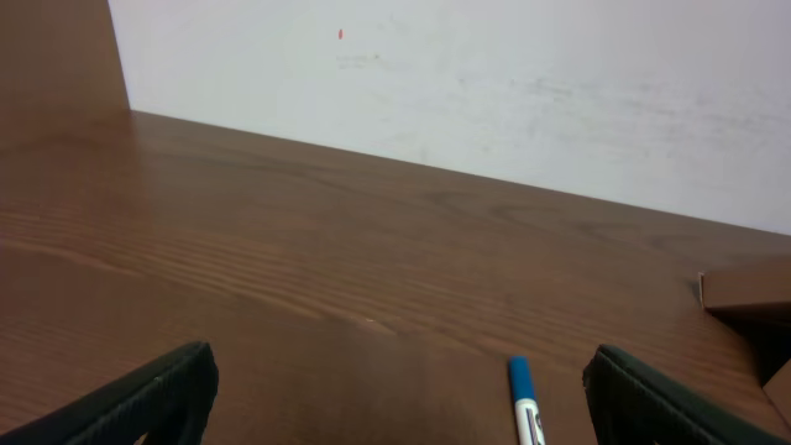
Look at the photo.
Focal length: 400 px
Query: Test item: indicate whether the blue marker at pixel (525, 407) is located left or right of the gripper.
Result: right
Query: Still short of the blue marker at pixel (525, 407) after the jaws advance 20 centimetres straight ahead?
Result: No
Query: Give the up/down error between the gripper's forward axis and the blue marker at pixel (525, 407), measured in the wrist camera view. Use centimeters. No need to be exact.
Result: 15 down
